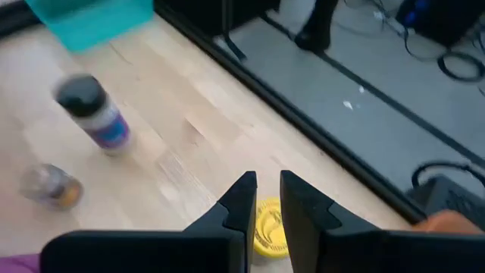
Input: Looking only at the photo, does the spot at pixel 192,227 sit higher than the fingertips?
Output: no
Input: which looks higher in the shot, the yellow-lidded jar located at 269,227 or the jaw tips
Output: the jaw tips
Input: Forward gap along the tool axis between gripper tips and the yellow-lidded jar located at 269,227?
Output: 3 in
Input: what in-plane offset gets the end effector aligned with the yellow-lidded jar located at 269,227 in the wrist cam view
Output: right 0 in; down 3 in
